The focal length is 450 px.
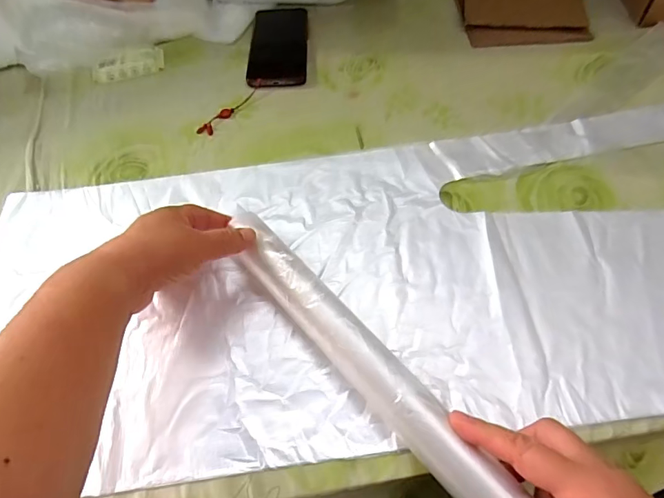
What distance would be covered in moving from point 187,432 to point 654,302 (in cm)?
40.7

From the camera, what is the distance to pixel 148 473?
0.341m

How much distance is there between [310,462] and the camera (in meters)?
0.340

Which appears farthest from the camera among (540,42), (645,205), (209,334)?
(540,42)

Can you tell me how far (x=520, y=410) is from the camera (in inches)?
13.95

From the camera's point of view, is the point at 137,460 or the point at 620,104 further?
the point at 620,104

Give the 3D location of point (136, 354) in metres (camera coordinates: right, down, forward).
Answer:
(-0.171, 0.092, 0.386)

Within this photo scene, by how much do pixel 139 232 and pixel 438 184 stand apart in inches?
11.84

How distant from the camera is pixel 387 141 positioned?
51.3 cm

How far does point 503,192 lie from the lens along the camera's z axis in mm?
471

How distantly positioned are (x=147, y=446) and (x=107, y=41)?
521mm

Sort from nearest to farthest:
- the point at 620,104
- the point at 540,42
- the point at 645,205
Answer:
1. the point at 645,205
2. the point at 620,104
3. the point at 540,42

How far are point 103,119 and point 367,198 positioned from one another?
0.348 metres

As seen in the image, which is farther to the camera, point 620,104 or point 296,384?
point 620,104

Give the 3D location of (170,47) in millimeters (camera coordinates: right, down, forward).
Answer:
(-225, -281, 615)

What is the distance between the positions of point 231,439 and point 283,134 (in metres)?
0.333

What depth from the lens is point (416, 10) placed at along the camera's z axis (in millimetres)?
639

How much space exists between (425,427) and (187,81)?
50.2 cm

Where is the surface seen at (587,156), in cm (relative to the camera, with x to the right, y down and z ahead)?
(26.8, -9.8, 48.5)

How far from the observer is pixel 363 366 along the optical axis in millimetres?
340

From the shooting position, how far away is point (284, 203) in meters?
0.473

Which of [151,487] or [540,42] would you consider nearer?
[151,487]

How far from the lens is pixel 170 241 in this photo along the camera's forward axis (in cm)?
33.4
